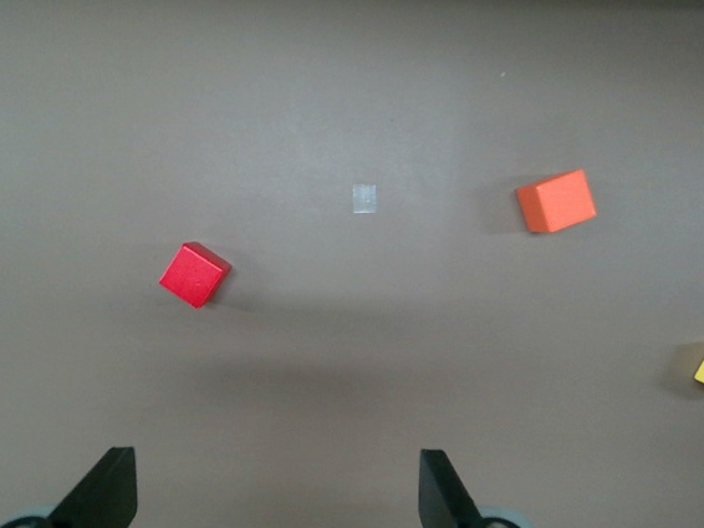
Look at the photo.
> Does the photo show an orange-red cube?
yes
